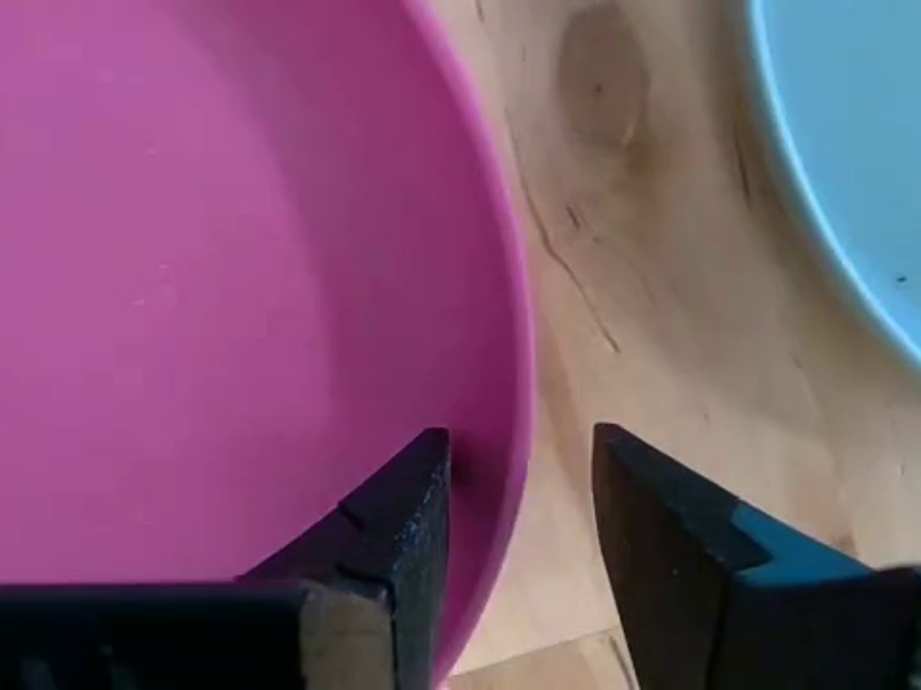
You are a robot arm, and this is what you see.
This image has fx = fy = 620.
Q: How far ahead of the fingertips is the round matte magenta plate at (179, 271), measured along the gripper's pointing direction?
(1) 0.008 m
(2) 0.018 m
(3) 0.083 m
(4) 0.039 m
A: 2
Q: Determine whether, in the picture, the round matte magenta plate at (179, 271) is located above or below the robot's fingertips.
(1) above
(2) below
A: 1
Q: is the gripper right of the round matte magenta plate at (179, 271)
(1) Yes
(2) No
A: 1
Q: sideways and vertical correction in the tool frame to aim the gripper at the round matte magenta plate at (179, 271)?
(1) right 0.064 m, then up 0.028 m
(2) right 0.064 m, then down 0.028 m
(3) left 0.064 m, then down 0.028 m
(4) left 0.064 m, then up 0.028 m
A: 4
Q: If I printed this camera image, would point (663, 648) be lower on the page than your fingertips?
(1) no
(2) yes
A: 2
